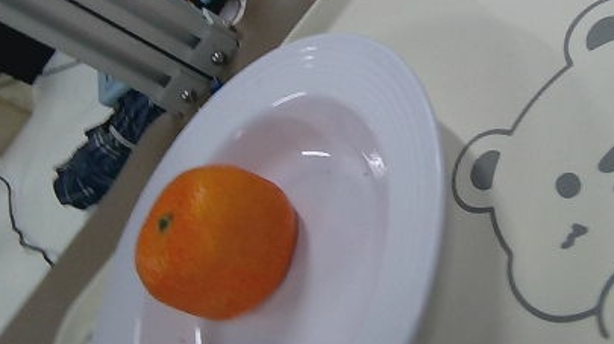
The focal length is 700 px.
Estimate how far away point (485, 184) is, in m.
0.27
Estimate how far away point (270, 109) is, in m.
0.34
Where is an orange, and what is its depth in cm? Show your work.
Position in the image: (217, 237)
Endpoints: (183, 311), (253, 172)
Span in the image = √((253 - 183)² + (311 - 172)²) = 156 px
Real span ≈ 6.7 cm
Distance from the camera = focal length × real span / span in the image = 700 × 6.7 / 156 = 30.1 cm
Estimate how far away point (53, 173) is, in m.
0.88
